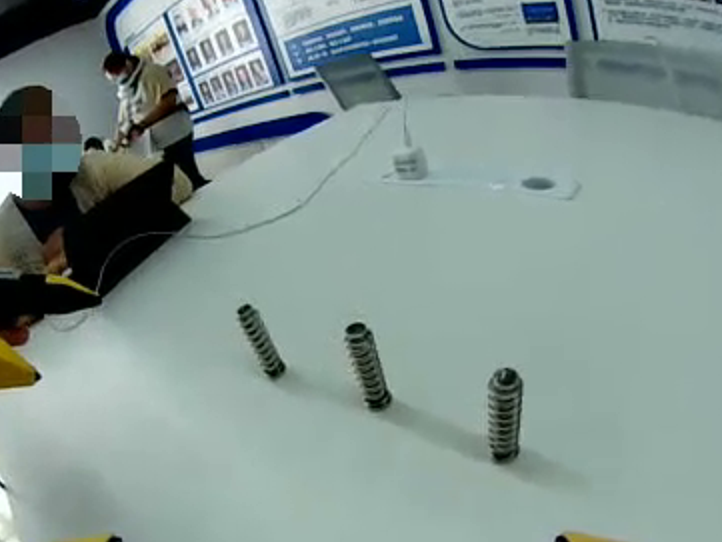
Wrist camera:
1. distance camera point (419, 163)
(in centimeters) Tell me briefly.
From the viewpoint of this photo, point (419, 163) is 52.8 centimeters away.
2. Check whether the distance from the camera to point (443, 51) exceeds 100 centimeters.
yes
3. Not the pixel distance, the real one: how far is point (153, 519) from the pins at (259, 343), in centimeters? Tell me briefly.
The distance from point (153, 519) to the pins at (259, 343) is 13.5 centimeters.
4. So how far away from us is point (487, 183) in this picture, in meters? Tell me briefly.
The camera sees point (487, 183) at a depth of 0.490 meters.
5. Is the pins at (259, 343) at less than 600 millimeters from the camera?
yes
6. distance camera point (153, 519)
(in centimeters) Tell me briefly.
The range from the camera to point (153, 519) is 19.8 centimeters.
